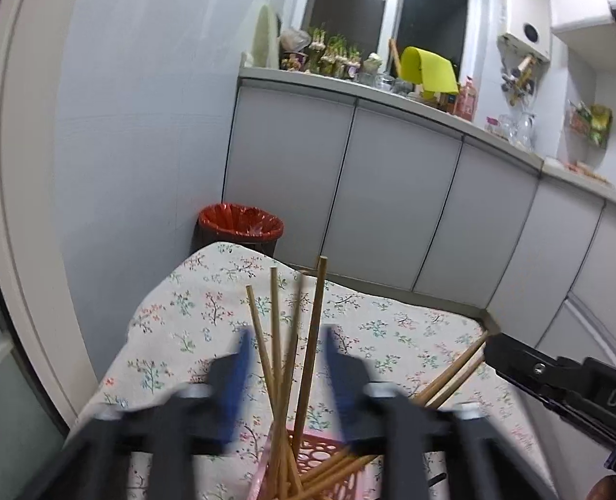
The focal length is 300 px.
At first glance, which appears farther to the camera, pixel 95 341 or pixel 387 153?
pixel 387 153

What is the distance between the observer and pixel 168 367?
30.8cm

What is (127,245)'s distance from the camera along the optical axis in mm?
499

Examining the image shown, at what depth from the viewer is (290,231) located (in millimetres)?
1061

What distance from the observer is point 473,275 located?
1.080m

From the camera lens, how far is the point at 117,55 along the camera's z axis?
1.001ft

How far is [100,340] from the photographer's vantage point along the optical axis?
441 mm

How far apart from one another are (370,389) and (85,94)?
0.459 metres

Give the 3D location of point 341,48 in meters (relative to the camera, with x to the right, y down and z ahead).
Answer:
(0.190, -1.050, 1.268)

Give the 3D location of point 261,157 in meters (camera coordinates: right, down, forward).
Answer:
(-0.154, -0.315, 0.963)

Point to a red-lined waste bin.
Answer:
(241, 227)

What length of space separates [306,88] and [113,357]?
927 mm

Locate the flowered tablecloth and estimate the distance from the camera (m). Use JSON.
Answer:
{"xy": [389, 329], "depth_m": 0.485}

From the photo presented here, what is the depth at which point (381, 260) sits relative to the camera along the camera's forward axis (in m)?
1.084

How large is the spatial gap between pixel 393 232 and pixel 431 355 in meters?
0.646

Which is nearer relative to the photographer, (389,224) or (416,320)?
(416,320)

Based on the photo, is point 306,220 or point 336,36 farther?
point 336,36

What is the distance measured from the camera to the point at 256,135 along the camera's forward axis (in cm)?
93.4

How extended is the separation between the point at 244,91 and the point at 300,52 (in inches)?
25.60

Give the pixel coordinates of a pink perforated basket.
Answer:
[293,497]
